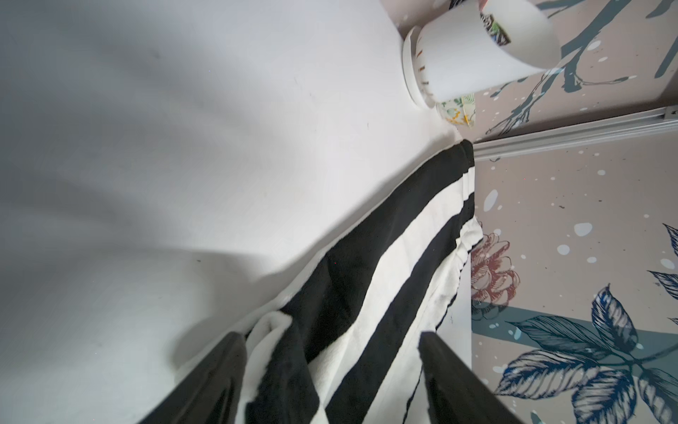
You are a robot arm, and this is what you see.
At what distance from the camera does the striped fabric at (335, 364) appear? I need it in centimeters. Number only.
18.8
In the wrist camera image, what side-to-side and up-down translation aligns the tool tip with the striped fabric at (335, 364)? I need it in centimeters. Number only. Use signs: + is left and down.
(+0.0, +10.1)
